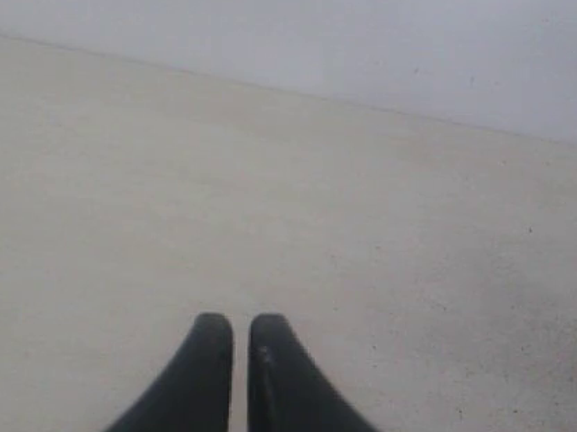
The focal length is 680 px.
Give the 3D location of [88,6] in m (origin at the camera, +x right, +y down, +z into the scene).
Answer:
(-0.188, -0.197, 0.631)

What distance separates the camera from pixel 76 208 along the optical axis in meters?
0.463

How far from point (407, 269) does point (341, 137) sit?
19.2cm

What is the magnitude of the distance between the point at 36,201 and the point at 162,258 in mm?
104

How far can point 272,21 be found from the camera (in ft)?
2.064

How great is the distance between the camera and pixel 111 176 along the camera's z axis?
19.83 inches

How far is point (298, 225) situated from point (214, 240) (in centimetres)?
6.8

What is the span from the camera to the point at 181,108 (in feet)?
2.044

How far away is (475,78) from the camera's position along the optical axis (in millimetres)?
656

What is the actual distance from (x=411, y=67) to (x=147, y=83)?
0.252m

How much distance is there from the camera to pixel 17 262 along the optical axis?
40.6 cm

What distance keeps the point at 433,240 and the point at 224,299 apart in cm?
17.9

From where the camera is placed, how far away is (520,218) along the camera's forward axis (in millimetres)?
559

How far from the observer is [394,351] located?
1.315 feet

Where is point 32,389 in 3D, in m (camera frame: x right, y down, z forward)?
(-0.125, 0.085, 0.331)

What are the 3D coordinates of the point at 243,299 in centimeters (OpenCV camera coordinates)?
(-2.7, 5.1, 41.4)

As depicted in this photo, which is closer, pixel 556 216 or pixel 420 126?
pixel 556 216

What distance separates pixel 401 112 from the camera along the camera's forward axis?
2.238ft

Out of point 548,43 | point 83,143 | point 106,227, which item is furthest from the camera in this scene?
point 548,43

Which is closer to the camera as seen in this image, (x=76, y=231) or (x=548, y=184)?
(x=76, y=231)

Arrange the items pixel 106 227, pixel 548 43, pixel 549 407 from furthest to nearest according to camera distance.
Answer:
1. pixel 548 43
2. pixel 106 227
3. pixel 549 407

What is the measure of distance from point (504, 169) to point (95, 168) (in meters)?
0.361

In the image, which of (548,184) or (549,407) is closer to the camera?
(549,407)
